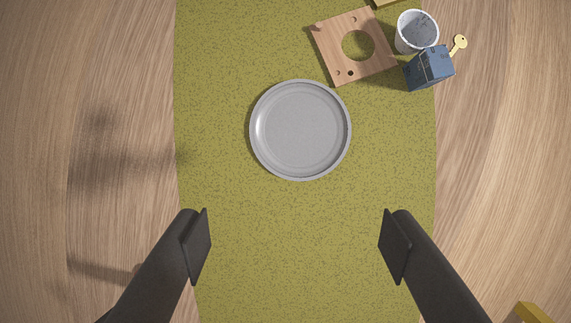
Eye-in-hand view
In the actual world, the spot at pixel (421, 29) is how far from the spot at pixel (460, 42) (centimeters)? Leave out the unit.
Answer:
8.1
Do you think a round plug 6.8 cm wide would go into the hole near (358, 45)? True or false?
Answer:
False.
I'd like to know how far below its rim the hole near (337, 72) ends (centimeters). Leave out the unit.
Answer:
0.3
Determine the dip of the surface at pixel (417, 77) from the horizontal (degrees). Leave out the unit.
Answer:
90
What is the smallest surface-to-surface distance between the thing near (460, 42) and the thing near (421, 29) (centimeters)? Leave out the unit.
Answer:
4.9
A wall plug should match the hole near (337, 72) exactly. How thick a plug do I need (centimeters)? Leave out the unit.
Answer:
0.7
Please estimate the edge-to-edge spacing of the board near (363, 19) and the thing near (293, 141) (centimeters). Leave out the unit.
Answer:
0.7
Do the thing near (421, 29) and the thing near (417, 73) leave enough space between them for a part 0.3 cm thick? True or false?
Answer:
True.
